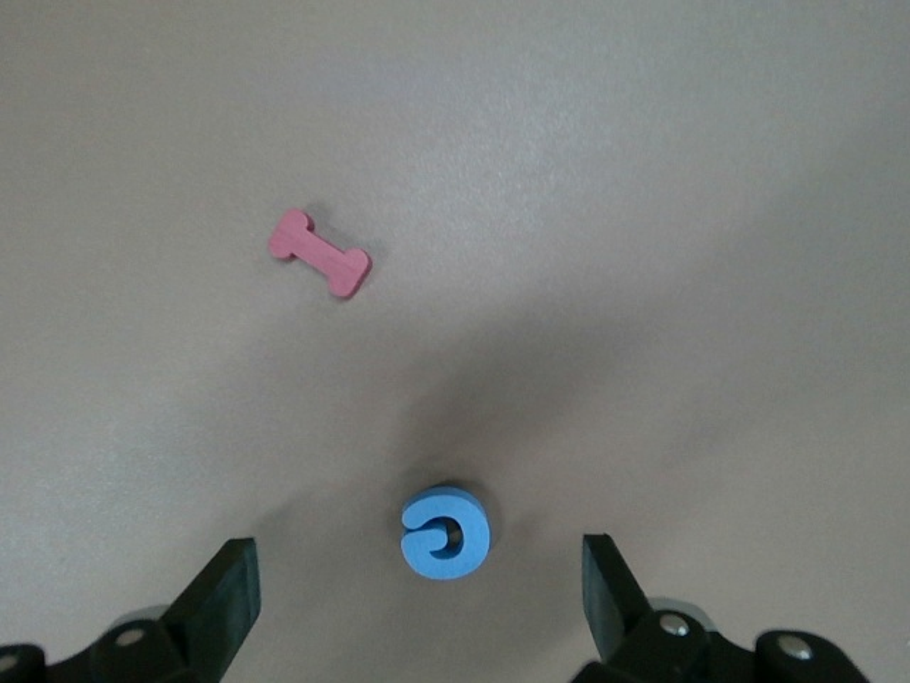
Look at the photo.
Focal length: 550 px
How far ahead of the fingertips is the blue C-shaped letter @ (437, 561), measured along the gripper's pointing direction (millimeters)?
Approx. 26 mm.

wrist camera: gripper needs up or down to point at the blue C-shaped letter @ (437, 561)?
Down.

What's the lateral misalignment of the blue C-shaped letter @ (437, 561) relative to the jaws (millimeters)?
Right: 4 mm.

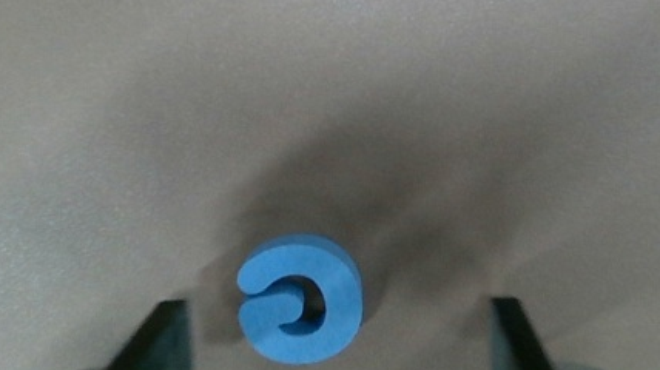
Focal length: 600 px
What's the lateral misalignment of the blue curled letter @ (286, 338) relative to the jaws (millimeters)?
Left: 12 mm.

